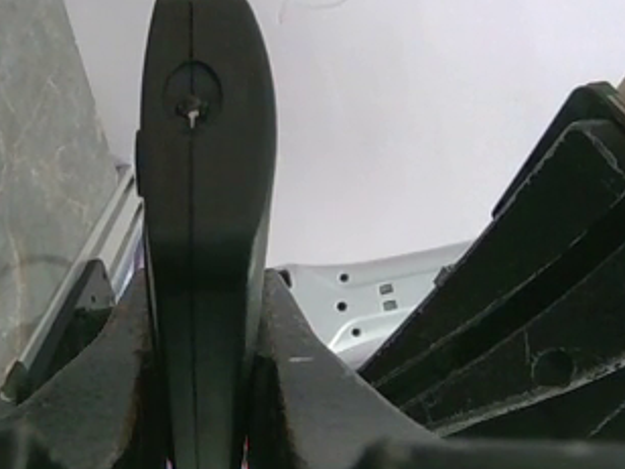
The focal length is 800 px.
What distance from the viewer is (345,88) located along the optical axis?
786mm

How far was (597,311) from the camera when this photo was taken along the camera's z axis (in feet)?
0.597

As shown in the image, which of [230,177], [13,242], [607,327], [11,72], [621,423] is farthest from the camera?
[11,72]

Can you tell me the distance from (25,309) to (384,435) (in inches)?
17.34

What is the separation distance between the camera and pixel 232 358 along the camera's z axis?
89 mm

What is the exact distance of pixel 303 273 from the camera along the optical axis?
512 millimetres

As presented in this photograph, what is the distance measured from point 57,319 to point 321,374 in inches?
18.09

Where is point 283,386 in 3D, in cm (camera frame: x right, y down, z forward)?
(-0.4, 1.7, 9.2)

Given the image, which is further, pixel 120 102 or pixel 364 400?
pixel 120 102

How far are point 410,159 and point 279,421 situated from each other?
750 millimetres

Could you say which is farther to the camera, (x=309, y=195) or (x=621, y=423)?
(x=309, y=195)

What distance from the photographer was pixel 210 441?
0.100 meters

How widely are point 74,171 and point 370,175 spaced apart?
31.8 centimetres

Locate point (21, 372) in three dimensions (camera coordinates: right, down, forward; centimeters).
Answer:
(-17.1, 8.1, 45.5)

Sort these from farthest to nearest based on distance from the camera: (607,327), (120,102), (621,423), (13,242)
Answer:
(120,102) > (13,242) > (621,423) > (607,327)

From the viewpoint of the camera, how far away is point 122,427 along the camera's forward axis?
0.256ft

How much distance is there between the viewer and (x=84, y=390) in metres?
0.088

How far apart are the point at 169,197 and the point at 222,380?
25 mm

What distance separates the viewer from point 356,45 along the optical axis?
770mm

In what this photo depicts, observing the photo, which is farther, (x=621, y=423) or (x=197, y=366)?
(x=621, y=423)

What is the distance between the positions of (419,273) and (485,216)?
35.0 centimetres

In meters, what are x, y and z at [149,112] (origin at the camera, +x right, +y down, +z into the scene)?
(-0.017, -0.012, 0.079)

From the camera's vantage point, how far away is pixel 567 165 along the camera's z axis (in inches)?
7.41
